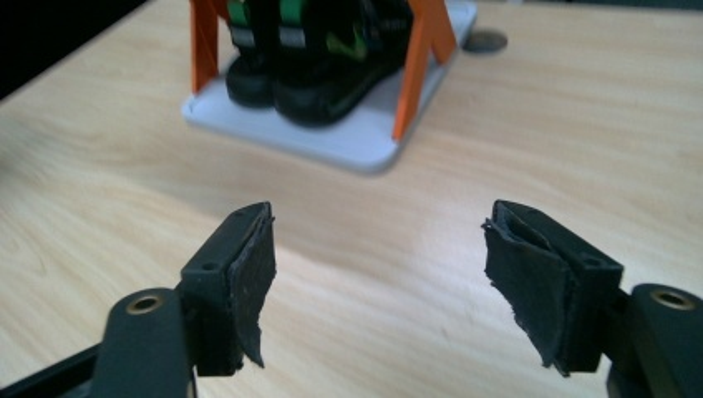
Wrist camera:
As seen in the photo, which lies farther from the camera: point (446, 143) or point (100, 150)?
Point (100, 150)
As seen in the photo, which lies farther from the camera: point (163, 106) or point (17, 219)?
Point (163, 106)
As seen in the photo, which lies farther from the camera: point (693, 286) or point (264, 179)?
Point (264, 179)
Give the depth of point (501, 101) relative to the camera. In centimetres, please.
31.5 centimeters
